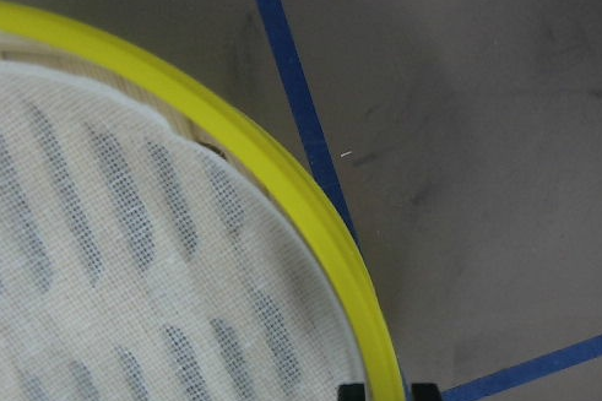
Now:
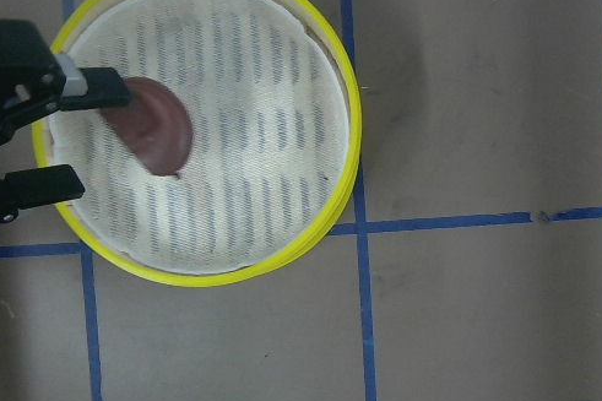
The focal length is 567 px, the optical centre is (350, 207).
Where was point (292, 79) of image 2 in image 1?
[180, 248]
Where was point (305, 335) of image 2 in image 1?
out of view
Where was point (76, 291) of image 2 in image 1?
out of view
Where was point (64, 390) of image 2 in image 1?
out of view
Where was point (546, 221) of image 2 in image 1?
out of view
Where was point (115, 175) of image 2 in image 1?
out of view
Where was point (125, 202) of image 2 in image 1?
out of view
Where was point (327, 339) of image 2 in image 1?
out of view
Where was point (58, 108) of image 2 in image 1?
moved
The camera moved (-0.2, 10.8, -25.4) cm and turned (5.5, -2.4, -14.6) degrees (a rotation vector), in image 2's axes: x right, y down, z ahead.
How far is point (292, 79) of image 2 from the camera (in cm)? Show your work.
Match in image 1: (180, 248)
Lens distortion: small
With the camera's turn undone = (180, 248) rotated by (-5.5, 2.4, 14.6) degrees = (192, 261)
Parallax in y = 261 - 79 = 182 px
Pixels from centre = 261 - 207 = 54 px
Depth = (focal length × move down - pixels from centre × move ahead) / parallax = (567 × 10.8 - 54 × (-25.4)) / 182 = (6123.6 - (-1371.6)) / 182 = 7495.2 / 182 = 41.2 cm
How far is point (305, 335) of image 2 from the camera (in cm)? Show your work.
Match in image 1: out of view, so can't triangulate
Depth by eye ≈ 50.8 cm
